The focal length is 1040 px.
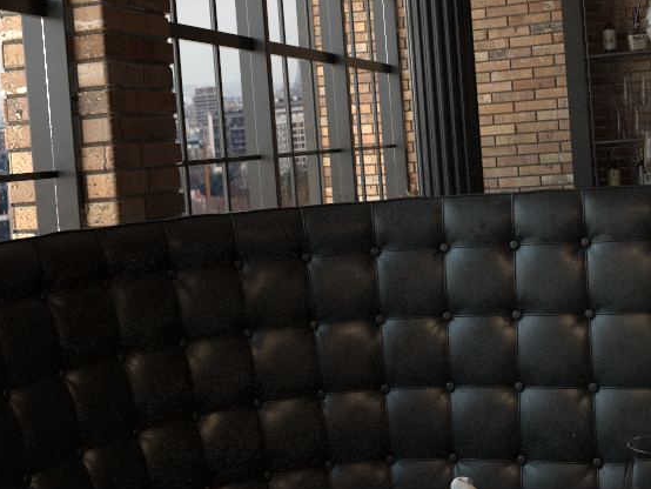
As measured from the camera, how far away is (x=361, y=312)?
268 cm

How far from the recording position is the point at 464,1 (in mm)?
3079

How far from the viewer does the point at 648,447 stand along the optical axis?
3.94 feet

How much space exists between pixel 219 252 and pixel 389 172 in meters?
4.59

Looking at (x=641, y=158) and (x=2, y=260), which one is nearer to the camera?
(x=2, y=260)

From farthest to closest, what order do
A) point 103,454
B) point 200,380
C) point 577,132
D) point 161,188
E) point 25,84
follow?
point 577,132
point 161,188
point 25,84
point 200,380
point 103,454

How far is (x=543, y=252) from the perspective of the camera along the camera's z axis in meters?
2.59

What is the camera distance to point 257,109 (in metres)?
4.92

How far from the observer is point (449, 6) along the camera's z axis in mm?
3050

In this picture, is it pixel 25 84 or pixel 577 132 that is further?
pixel 577 132

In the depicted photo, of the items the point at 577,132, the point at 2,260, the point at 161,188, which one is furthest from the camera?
the point at 577,132

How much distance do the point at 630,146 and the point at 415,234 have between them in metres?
4.90

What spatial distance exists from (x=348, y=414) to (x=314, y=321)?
0.25 meters

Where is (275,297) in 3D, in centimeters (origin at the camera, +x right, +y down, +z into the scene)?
(-13, 13, 265)

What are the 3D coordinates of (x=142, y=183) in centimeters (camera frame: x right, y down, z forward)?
(-61, -20, 347)

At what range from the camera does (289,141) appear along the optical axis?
17.6 feet

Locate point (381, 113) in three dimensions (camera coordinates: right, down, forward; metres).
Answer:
(0.38, -0.88, 6.99)

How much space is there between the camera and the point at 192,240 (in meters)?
2.58

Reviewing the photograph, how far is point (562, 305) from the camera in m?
2.56

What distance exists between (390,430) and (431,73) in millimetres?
1073

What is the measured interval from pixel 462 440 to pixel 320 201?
3.23m

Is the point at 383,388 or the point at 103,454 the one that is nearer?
the point at 103,454

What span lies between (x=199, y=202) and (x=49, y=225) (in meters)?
1.08
